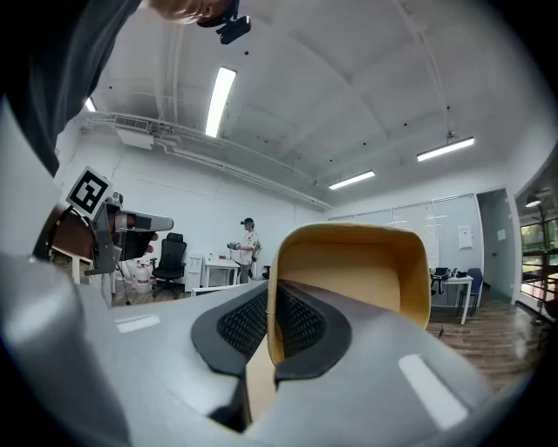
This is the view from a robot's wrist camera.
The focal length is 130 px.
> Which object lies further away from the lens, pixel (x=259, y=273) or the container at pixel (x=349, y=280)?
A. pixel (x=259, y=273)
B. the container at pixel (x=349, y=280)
A
